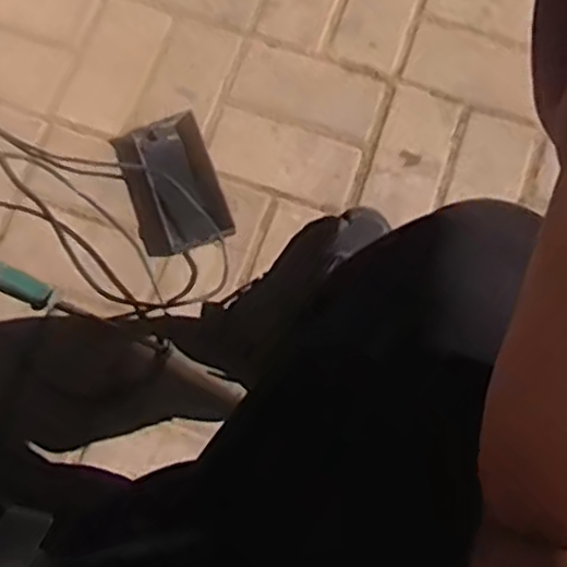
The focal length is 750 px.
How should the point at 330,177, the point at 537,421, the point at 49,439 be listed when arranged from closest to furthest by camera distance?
the point at 537,421 → the point at 49,439 → the point at 330,177

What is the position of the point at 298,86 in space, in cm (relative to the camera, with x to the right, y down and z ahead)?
(1.9, -25.1, 95.6)

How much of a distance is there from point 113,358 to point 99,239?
14.6 cm

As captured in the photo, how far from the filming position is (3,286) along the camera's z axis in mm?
876

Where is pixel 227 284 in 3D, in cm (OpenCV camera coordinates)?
(-6.5, 0.1, 87.2)

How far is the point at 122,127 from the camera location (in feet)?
3.061

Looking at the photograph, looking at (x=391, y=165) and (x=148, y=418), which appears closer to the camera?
(x=148, y=418)

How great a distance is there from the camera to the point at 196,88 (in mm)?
949

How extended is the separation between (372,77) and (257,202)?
0.224m

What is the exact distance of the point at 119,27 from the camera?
0.977 m

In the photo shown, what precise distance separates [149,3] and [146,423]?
1.788ft

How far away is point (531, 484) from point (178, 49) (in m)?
0.789

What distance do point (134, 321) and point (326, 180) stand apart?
289 mm

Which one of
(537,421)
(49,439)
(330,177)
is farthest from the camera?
(330,177)

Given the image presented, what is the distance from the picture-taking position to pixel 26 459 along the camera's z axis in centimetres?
81.7

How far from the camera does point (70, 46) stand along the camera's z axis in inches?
38.05

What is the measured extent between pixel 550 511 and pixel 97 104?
2.571 ft

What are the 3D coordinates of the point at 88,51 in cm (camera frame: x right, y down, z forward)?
(-25.1, -29.8, 96.4)

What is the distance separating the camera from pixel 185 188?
0.894 m

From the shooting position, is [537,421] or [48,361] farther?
[48,361]

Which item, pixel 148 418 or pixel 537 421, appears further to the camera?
pixel 148 418

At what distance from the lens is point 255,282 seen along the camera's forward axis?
2.910 ft

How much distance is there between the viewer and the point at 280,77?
3.146ft
